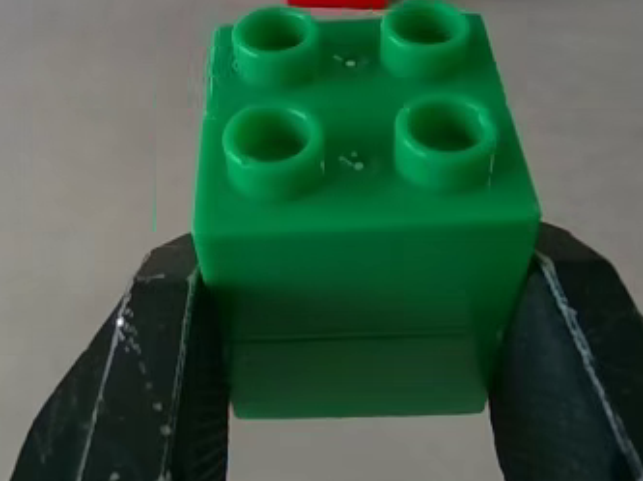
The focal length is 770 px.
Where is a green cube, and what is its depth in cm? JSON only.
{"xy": [367, 201], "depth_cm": 7.3}
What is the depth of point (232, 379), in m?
0.089
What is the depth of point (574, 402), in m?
0.066
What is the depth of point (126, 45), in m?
0.226
